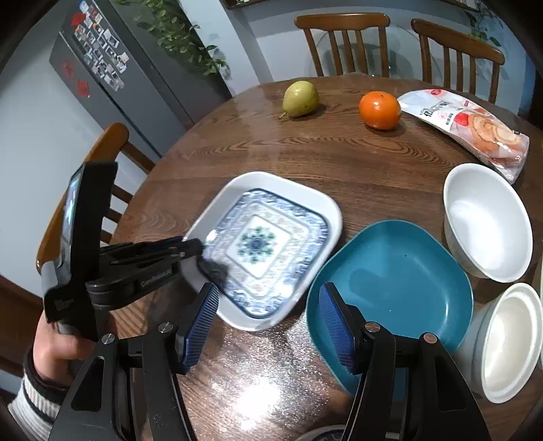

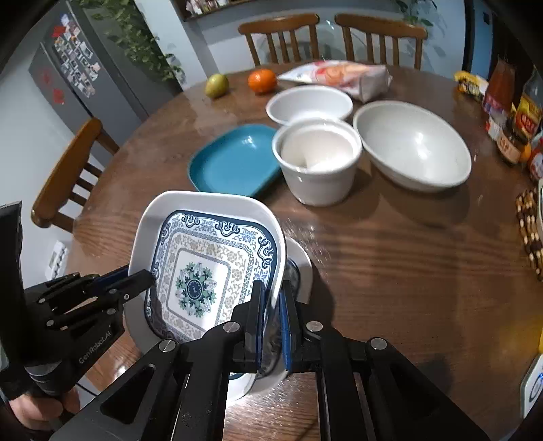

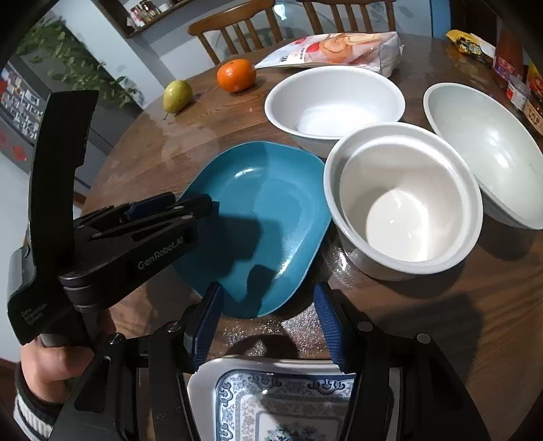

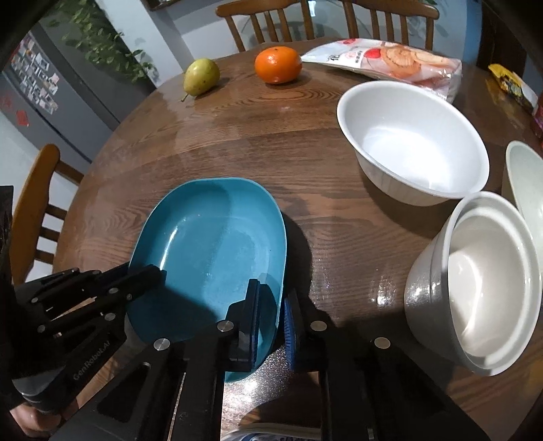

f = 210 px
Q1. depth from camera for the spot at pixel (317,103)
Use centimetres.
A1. approximately 19.4 centimeters

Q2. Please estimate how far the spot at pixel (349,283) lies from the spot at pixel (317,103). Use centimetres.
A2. approximately 18.8 centimeters

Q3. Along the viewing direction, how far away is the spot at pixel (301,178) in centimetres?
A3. approximately 16.1 centimeters

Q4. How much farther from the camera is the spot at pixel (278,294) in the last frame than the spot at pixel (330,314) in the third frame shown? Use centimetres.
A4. 3.3 centimeters

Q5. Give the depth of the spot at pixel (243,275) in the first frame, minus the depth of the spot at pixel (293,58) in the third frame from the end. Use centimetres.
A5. -70.2 centimeters

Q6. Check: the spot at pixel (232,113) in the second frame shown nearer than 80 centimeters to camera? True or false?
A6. true

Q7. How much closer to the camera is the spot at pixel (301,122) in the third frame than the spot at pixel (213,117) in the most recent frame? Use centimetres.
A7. 4.5 centimeters

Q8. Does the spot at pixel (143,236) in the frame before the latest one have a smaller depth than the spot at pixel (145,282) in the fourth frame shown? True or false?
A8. true

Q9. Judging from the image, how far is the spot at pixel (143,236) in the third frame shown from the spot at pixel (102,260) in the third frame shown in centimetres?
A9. approximately 3.1 centimeters

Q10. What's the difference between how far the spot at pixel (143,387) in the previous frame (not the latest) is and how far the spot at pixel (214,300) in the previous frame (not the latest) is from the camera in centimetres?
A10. approximately 4.2 centimeters

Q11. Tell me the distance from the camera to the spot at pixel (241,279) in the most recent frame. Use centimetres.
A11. approximately 14.0 centimeters

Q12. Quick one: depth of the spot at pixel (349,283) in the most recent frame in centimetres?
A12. approximately 12.2 centimeters

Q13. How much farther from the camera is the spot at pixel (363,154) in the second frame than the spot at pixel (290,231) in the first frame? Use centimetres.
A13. 3.2 centimeters

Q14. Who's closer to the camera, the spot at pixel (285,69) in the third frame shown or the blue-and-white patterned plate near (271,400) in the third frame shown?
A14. the blue-and-white patterned plate near (271,400) in the third frame shown

